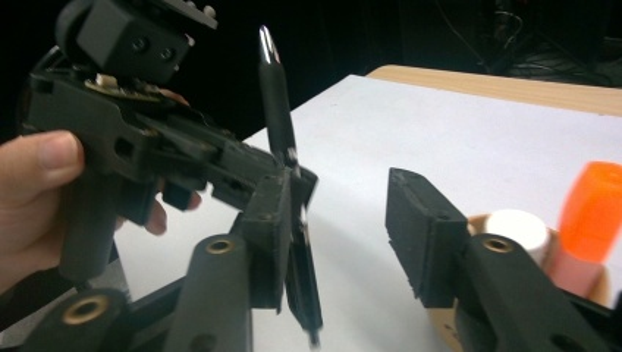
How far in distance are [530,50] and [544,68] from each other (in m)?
0.160

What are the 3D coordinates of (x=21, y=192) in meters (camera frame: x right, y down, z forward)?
(-0.130, 0.008, 0.143)

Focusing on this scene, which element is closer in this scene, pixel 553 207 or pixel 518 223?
pixel 518 223

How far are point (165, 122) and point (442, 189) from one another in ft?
0.875

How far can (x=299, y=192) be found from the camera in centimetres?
13.6

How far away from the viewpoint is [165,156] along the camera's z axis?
129 millimetres

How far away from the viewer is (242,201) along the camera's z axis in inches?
5.44

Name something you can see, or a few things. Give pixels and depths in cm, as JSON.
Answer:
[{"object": "pen", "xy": [275, 103], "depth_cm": 14.2}]

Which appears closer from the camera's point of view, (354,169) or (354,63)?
(354,169)

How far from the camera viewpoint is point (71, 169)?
13.2 cm

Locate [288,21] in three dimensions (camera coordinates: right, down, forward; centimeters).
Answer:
(-9.4, -65.5, 135.3)

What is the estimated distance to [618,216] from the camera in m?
0.131

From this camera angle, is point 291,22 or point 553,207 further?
point 291,22

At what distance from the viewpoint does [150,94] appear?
0.554 ft

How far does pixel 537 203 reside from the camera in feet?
0.917

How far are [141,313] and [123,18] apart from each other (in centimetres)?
13.3

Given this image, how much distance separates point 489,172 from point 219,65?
1092mm

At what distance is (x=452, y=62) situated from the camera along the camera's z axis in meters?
1.445
